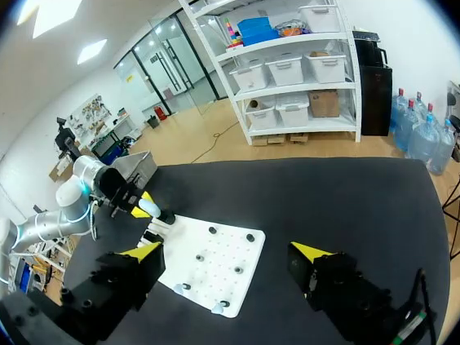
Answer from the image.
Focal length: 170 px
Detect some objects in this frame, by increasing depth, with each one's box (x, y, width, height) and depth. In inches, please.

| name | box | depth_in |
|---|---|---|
| white pegboard | [148, 215, 117, 103] | 11.0 |
| white storage bin | [305, 54, 41, 29] | 35.0 |
| white storage bin | [266, 53, 37, 33] | 42.1 |
| white storage shelf | [234, 75, 122, 26] | 42.4 |
| white storage bin | [229, 60, 40, 31] | 48.6 |
| white storage shelf | [249, 109, 107, 28] | 49.8 |
| cardboard box | [309, 90, 30, 27] | 51.0 |
| white storage bin | [276, 92, 33, 35] | 52.3 |
| cardboard box | [290, 133, 18, 11] | 59.1 |
| white storage bin | [245, 99, 34, 31] | 59.6 |
| cardboard box | [268, 134, 17, 10] | 64.4 |
| cardboard box | [252, 136, 16, 10] | 68.6 |
| red fire extinguisher | [154, 106, 13, 16] | 147.9 |

